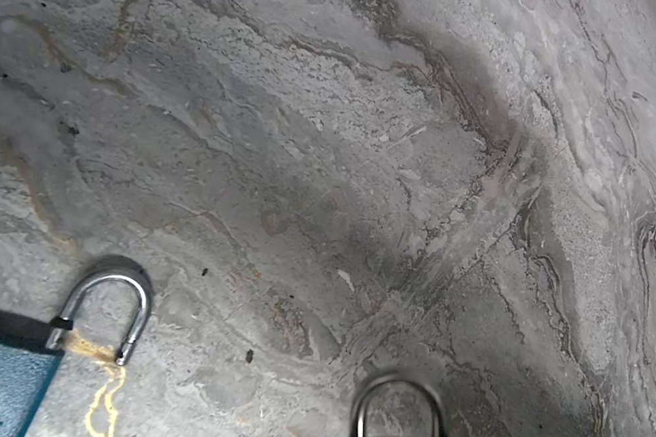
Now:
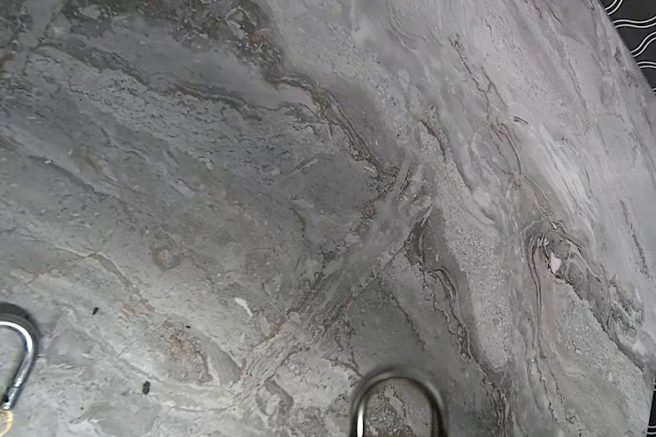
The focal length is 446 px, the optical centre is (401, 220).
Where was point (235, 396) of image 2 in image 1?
[333, 373]
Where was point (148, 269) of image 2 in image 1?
[256, 233]
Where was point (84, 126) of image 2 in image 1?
[201, 77]
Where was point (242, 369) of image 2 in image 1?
[342, 346]
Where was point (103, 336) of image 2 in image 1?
[211, 299]
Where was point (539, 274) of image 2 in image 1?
[648, 271]
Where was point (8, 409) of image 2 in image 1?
[122, 365]
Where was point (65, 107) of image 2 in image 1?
[184, 55]
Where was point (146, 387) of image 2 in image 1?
[249, 355]
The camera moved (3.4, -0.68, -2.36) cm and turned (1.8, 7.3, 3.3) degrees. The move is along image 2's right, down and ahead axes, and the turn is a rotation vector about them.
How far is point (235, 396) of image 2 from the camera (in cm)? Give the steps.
In image 1: (333, 373)
Lens distortion: small, but non-square pixels can throw off triangulation
Depth ≈ 26.2 cm
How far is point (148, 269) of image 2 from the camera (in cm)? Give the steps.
In image 1: (256, 233)
Lens distortion: small
With the camera's turn undone = (256, 233) rotated by (-1.8, -7.3, -3.3) degrees = (191, 259)
Parallax in x = 191 − 148 = 43 px
Pixels from centre = 191 − 401 = -210 px
Depth = (focal length × move right − pixels from centre × move ahead) / parallax = (446 × 3.4 − (-210) × (-2.36)) / 43 = (1516.4 − 495.6) / 43 = 1020.8 / 43 = 23.7 cm
